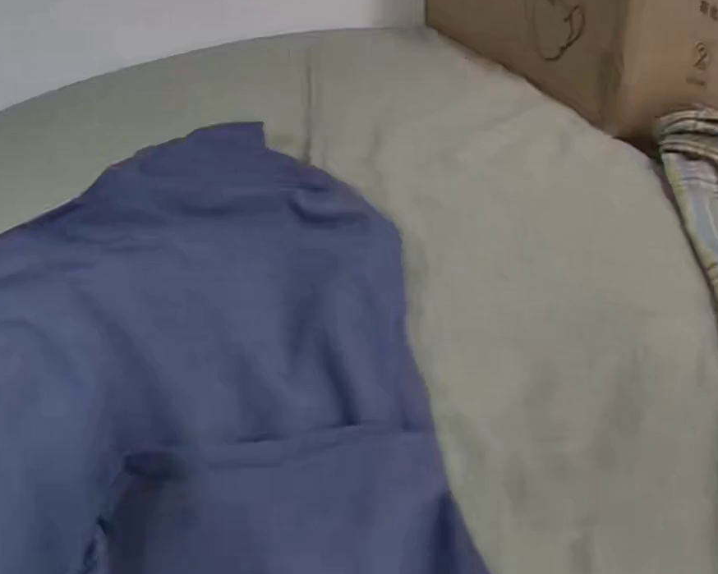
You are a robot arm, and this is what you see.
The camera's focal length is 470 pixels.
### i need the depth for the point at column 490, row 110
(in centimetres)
around 55.0 centimetres

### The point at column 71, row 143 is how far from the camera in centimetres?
around 52.7 centimetres

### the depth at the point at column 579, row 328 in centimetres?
around 28.3 centimetres

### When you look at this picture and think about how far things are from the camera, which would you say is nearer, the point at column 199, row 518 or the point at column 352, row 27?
the point at column 199, row 518

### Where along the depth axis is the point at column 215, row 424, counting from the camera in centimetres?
around 20.6 centimetres

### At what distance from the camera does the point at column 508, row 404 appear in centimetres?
around 23.7 centimetres

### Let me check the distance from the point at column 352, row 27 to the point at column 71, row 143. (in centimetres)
around 67.1 centimetres

